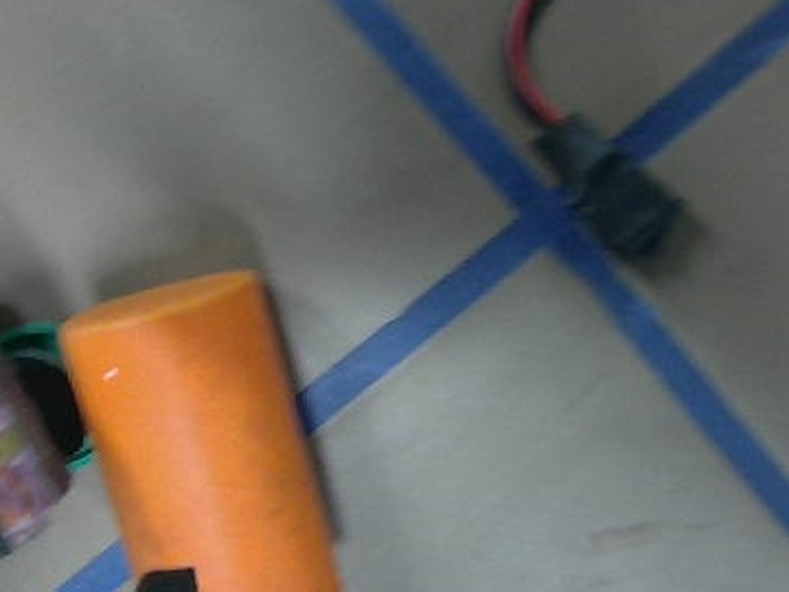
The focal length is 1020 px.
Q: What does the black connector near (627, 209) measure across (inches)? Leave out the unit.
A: 0.7
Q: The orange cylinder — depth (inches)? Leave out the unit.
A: 8.7
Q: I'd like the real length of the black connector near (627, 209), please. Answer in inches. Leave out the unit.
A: 1.5
